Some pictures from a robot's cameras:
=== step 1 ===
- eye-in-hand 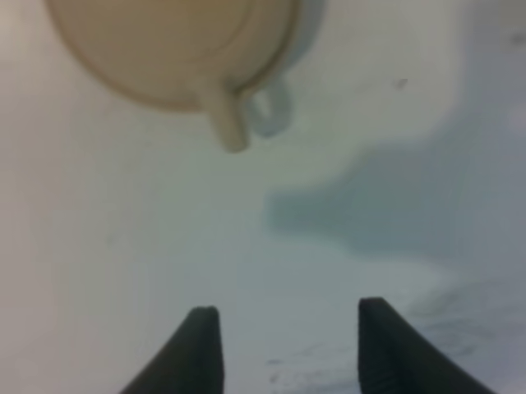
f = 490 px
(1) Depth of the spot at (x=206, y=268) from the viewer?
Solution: From the lens, the spot at (x=206, y=268) is about 10.3 inches away.
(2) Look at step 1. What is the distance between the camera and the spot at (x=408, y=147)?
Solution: The camera is separated from the spot at (x=408, y=147) by 9.7 inches.
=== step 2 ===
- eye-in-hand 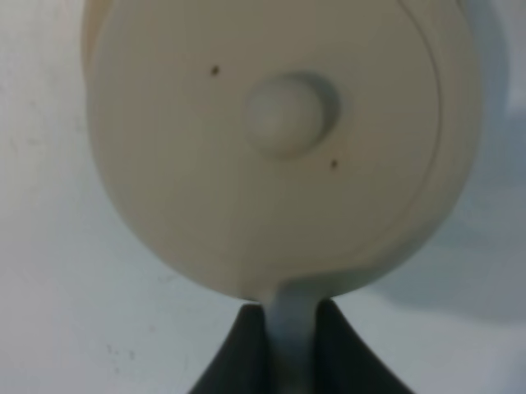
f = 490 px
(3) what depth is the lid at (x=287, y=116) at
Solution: The camera sees the lid at (x=287, y=116) at a depth of 4.8 inches.
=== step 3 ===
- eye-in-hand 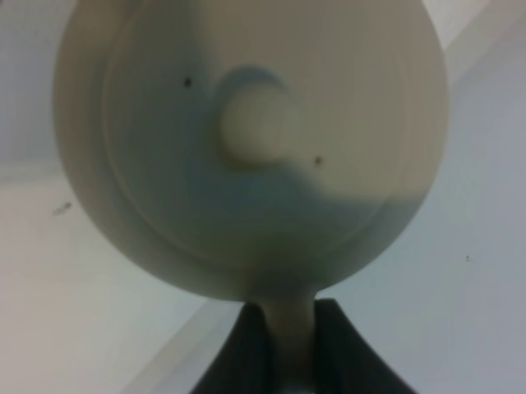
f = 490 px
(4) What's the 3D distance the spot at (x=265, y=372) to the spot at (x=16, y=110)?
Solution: The distance separating the spot at (x=265, y=372) and the spot at (x=16, y=110) is roughly 5.1 inches.
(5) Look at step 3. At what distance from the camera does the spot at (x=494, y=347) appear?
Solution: The range from the camera to the spot at (x=494, y=347) is 14.3 inches.
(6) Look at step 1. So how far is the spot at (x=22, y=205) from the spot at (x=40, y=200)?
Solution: Taking depth into account, the spot at (x=22, y=205) and the spot at (x=40, y=200) are 0.3 inches apart.
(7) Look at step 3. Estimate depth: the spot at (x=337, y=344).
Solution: The spot at (x=337, y=344) sits 3.7 inches from the camera.
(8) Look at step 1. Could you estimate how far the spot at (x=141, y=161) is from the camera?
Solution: From where the picture was taken, the spot at (x=141, y=161) is about 9.5 inches away.
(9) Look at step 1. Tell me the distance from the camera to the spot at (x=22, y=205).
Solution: Relative to the camera, the spot at (x=22, y=205) sits at a depth of 9.6 inches.
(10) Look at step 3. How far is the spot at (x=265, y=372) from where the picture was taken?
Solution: The scene depth at the spot at (x=265, y=372) is 3.9 inches.
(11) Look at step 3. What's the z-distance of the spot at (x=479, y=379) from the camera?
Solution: Seen from the camera, the spot at (x=479, y=379) lies at a depth of 14.4 inches.
